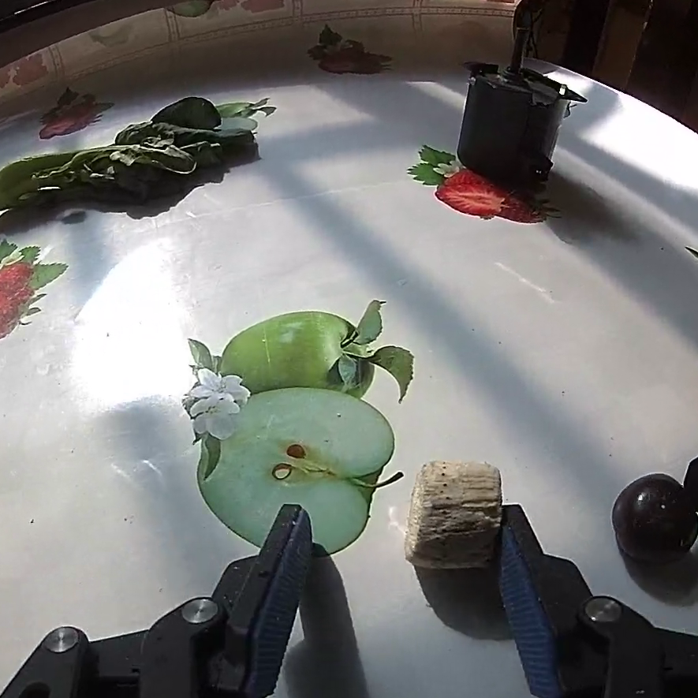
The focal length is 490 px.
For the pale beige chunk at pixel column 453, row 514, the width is 21 mm.
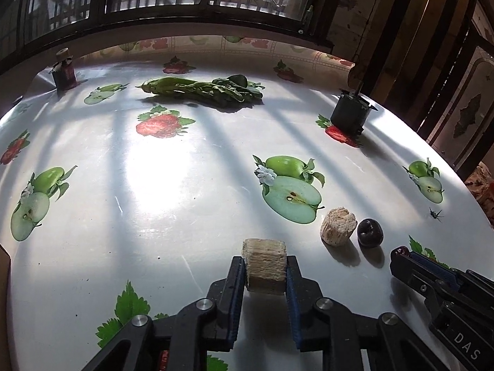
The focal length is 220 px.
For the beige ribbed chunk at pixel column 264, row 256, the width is 21 mm.
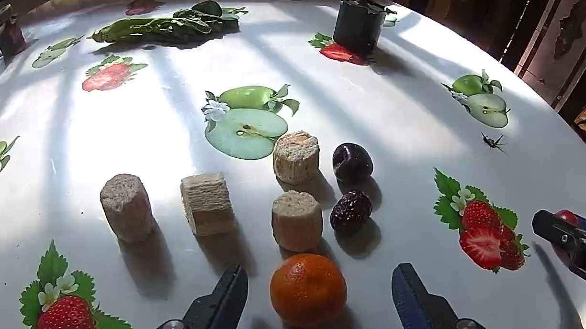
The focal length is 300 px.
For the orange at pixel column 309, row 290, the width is 32 mm.
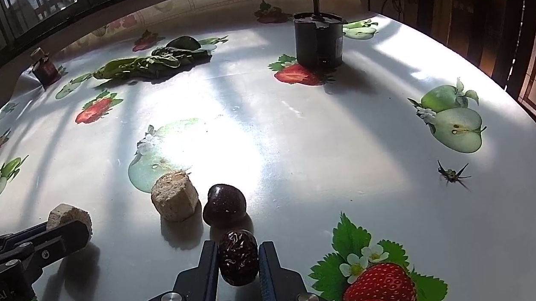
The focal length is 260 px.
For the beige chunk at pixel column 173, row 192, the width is 27 mm.
